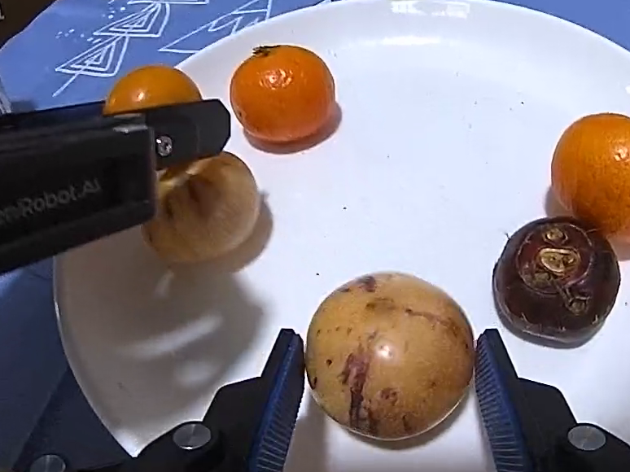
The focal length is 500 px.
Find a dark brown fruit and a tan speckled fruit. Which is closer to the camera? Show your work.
Dark brown fruit: pixel (555, 275), depth ≈ 14.1 cm
Tan speckled fruit: pixel (388, 355), depth ≈ 11.6 cm
Depths: 11.6 < 14.1
Answer: tan speckled fruit
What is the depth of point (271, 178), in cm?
20.9
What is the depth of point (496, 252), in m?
0.176
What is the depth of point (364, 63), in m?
0.253
